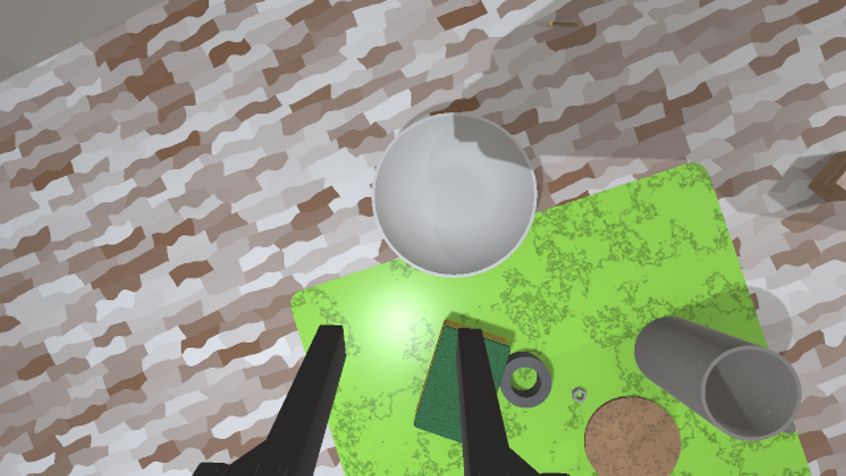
> After going 2.6 in forward, am I still short of the mug? Reply YES or NO.
YES.
> To reach the nut, how far do I go left or right, up or down, forward or back?
Right 6.8 in / down 9.0 in / forward 7.2 in.
> need to line up on the roll of tape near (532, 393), how much each way
Right 4.7 in / down 9.1 in.
> I'd like the distance from the camera to the roll of tape.
Approximately 16.0 in.
> Homework: given the wrist camera view, must the robot's hand move up or down to point directly at the bolt?
Up.
> Aligning with the mug. Lateral correction? Vertical correction?
Right 11.7 in / down 7.3 in.
> How far does the hand have to reach forward to get level with the bowl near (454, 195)?
Approximately 11.2 in.
